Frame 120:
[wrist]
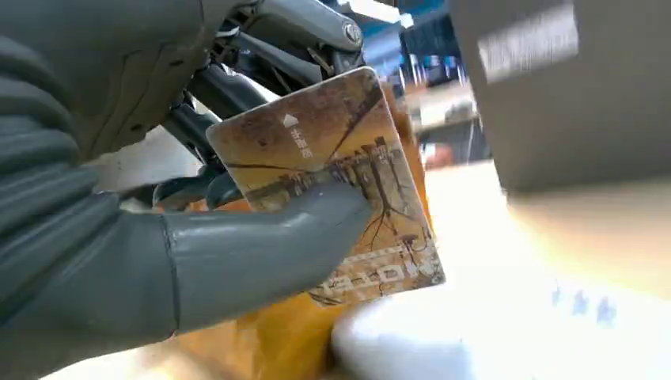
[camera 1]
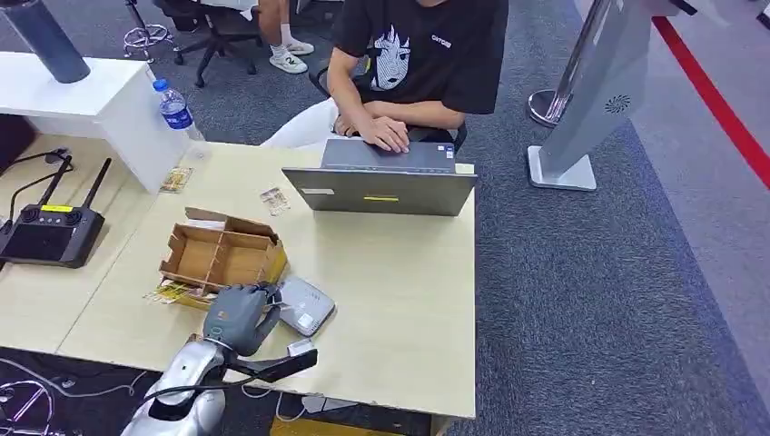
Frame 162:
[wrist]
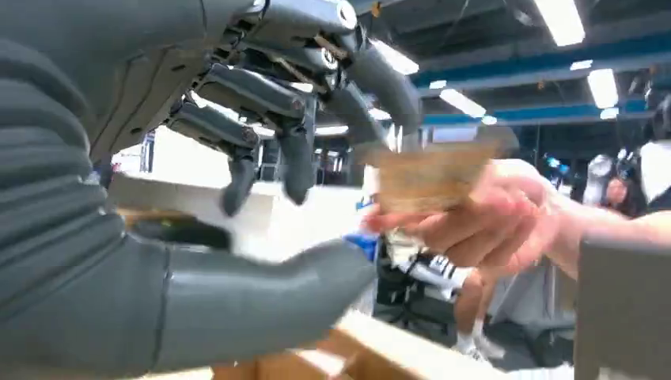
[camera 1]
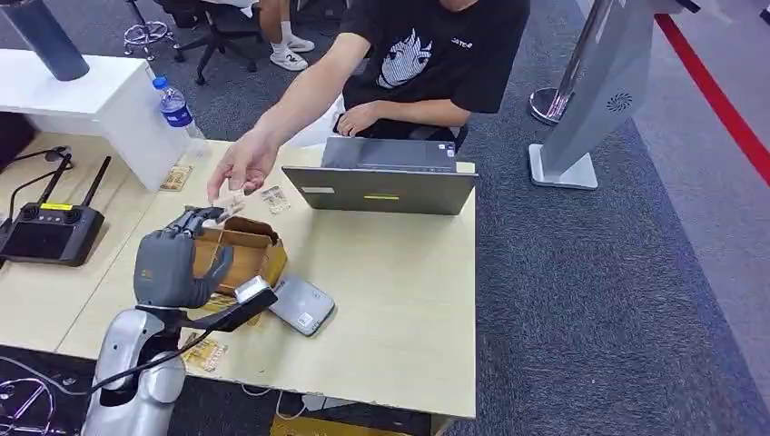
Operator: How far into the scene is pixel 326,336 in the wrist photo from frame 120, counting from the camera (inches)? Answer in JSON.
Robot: {"result_in": 6.9}
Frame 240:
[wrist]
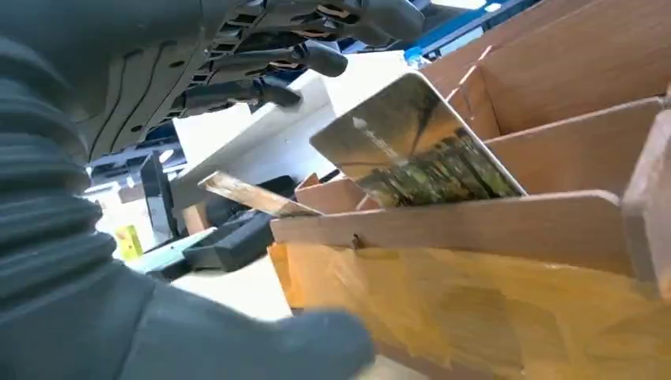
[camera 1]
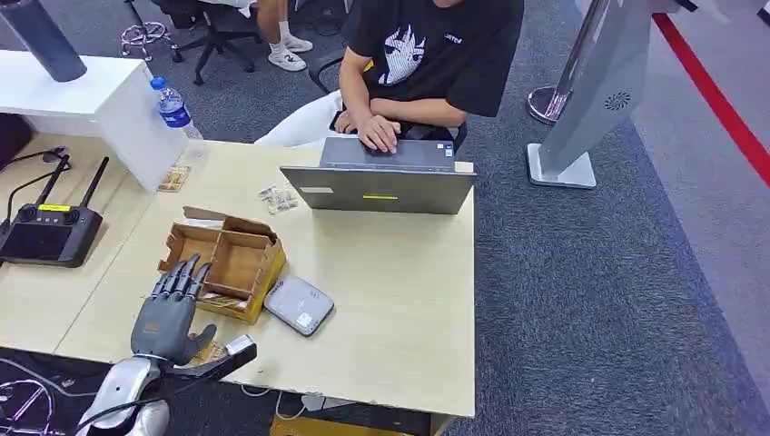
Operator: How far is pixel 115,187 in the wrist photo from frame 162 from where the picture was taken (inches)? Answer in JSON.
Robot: {"result_in": 48.8}
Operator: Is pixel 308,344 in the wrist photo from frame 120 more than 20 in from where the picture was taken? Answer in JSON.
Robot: {"result": false}
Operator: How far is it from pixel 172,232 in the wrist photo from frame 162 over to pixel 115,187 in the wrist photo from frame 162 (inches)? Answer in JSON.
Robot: {"result_in": 18.9}
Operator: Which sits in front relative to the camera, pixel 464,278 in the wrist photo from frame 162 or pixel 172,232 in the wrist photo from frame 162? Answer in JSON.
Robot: {"result": "pixel 172,232 in the wrist photo from frame 162"}
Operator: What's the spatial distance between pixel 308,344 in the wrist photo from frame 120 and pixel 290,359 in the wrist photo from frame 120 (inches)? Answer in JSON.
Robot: {"result_in": 0.4}
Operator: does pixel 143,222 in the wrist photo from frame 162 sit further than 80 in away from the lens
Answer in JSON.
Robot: {"result": false}
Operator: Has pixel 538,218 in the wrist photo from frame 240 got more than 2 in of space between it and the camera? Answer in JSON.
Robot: {"result": true}
